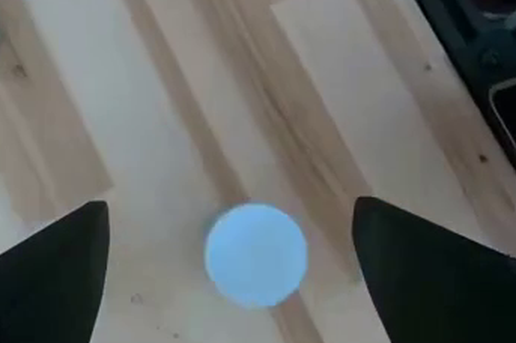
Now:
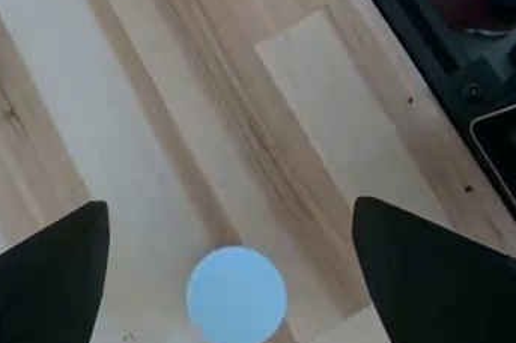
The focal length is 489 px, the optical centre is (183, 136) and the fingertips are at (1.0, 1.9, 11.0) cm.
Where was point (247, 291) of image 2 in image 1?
[271, 249]
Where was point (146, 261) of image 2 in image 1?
[155, 222]
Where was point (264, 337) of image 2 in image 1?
[276, 301]
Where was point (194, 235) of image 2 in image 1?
[205, 198]
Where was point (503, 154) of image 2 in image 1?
out of view
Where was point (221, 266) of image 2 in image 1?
[240, 222]
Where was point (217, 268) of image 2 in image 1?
[236, 224]
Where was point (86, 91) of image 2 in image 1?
[97, 47]
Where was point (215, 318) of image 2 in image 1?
[238, 275]
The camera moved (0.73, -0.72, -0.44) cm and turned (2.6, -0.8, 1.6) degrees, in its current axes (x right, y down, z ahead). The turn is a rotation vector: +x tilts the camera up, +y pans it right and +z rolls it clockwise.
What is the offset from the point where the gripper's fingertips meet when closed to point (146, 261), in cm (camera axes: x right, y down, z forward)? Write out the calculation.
Same point in image 1: (155, 222)
Lens distortion: small
Without the rotation = (155, 222) rotated by (-2.6, 0.8, -1.6) degrees = (164, 246)
Parallax in x = 164 − 146 = 18 px
Pixels from centre = 164 − 183 = -19 px
Depth = (focal length × move right − pixels from centre × move ahead) / parallax = (489 × 0.73 − (-19) × (-0.44)) / 18 = (356.97 − 8.36) / 18 = 348.61 / 18 = 19.4 cm
Right of the camera = (x − centre x) × depth / focal length = (146 − 183) × 19.4 / 489 = -1.5 cm
Down from the camera = (y − centre y) × depth / focal length = (261 − 136) × 19.4 / 489 = 5.0 cm
Offset = (right, down, depth) − fingertips = (-1.5, 5.0, 19.4) − (1.0, 1.9, 11.0) = (-2.5, 3.1, 8.4) cm
Between the fingers? no
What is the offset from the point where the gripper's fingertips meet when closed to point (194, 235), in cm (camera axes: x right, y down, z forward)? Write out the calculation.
Same point in image 1: (205, 198)
Lens distortion: small
Without the rotation = (205, 198) rotated by (-2.6, 0.8, -1.6) degrees = (214, 220)
Parallax in x = 214 − 194 = 20 px
Pixels from centre = 214 − 183 = 31 px
Depth = (focal length × move right − pixels from centre × move ahead) / parallax = (489 × 0.73 − 31 × (-0.44)) / 20 = (356.97 − (-13.64)) / 20 = 370.61 / 20 = 18.5 cm
Right of the camera = (x − centre x) × depth / focal length = (194 − 183) × 18.5 / 489 = 0.4 cm
Down from the camera = (y − centre y) × depth / focal length = (235 − 136) × 18.5 / 489 = 3.7 cm
Offset = (right, down, depth) − fingertips = (0.4, 3.7, 18.5) − (1.0, 1.9, 11.0) = (-0.6, 1.8, 7.5) cm
Between the fingers? no
